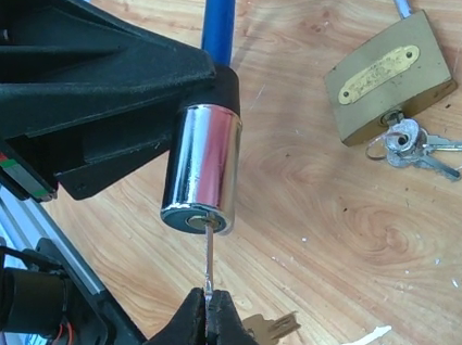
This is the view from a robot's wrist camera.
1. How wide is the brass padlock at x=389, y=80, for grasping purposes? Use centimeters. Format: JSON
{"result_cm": 6.4}
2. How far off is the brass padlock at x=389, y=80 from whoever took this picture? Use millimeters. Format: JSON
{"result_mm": 255}
